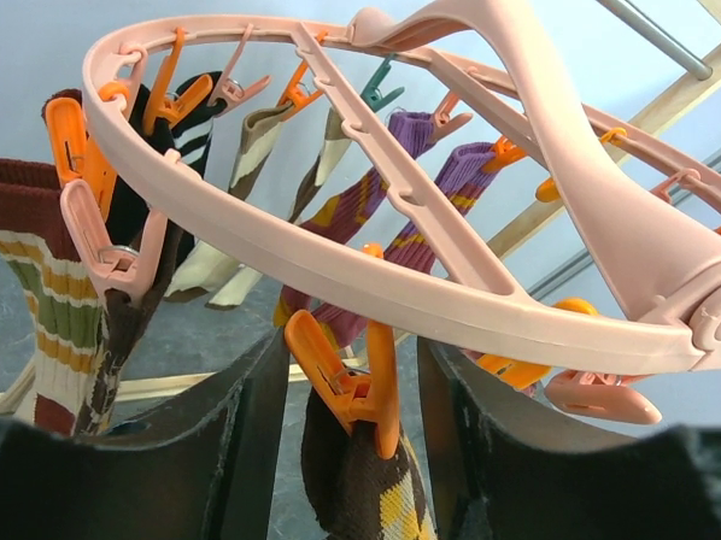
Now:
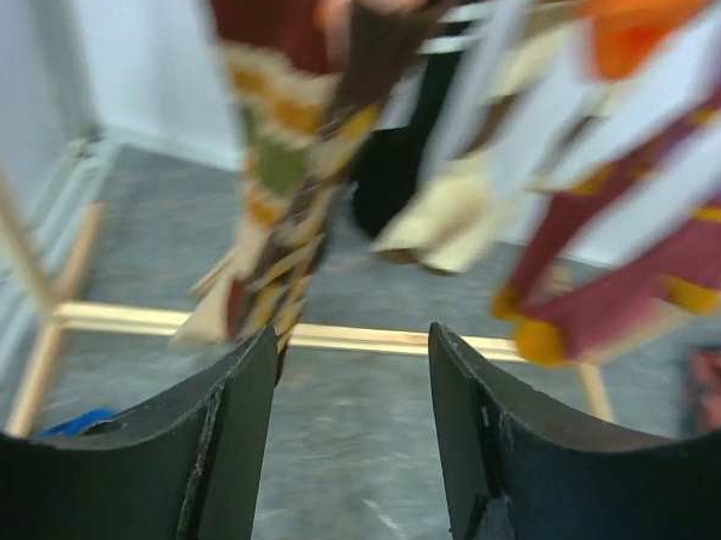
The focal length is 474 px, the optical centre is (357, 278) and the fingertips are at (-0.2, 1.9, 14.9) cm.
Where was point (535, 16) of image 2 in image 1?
[249, 134]
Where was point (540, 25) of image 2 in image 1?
[254, 137]
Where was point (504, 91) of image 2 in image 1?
[248, 172]
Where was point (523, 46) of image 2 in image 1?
[247, 150]
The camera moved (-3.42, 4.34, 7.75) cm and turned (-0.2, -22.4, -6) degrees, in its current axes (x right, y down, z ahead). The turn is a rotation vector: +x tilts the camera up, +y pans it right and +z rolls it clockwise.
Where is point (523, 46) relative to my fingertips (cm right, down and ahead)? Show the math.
In image 1: (247, 150)
Lens distortion: small
With the camera's turn undone = (247, 150) rotated by (0.2, 22.4, 6) degrees = (449, 148)
Disparity in y = 148 − 46 = 102 px
Pixels from centre = 148 − 278 = -130 px
Depth = (focal length × move down − pixels from centre × move ahead) / disparity = (474 × 4.34 − (-130) × 7.75) / 102 = (2057.16 − (-1007.5)) / 102 = 3064.66 / 102 = 30.0 cm
Right of the camera ≈ 10.7 cm
Down from the camera ≈ -14.9 cm
Offset = (right, down, depth) − fingertips = (10.7, -14.9, 30.0) − (-0.2, 1.9, 14.9) = (10.9, -16.8, 15.1) cm
Between the fingers? no
